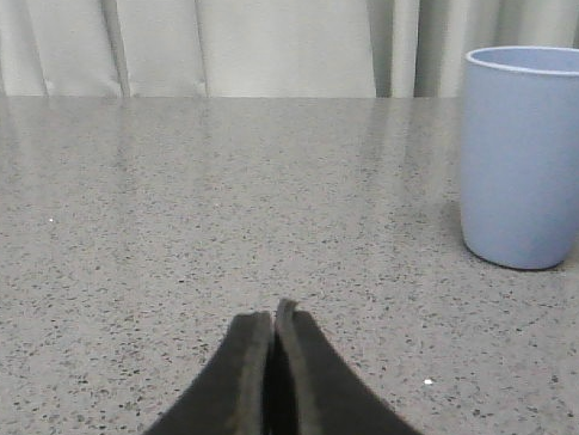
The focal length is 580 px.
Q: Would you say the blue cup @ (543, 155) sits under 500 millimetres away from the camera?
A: yes
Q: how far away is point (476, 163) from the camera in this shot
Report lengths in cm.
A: about 30.1 centimetres
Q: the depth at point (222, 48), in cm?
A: about 66.2 centimetres
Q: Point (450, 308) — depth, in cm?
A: about 27.9 centimetres
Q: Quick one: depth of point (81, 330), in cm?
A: about 25.9 centimetres
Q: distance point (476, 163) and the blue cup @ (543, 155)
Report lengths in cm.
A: about 3.4 centimetres
